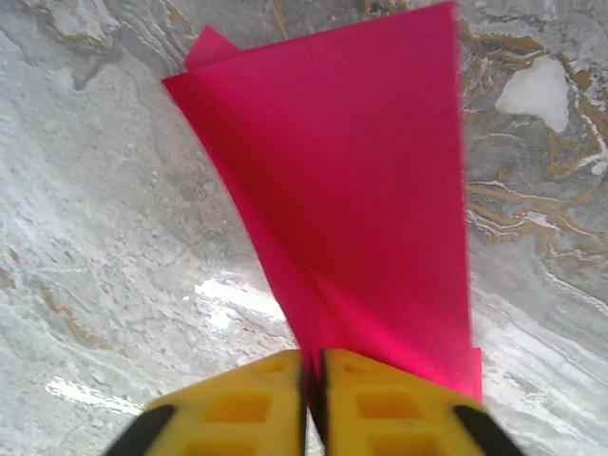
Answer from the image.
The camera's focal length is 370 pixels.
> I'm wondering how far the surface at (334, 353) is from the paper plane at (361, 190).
Best guess: 49 mm.
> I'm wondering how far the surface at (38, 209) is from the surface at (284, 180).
Best guess: 83 mm.
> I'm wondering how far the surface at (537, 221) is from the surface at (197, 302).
Best guess: 113 mm.
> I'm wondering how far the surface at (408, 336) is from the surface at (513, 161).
Best guess: 63 mm.
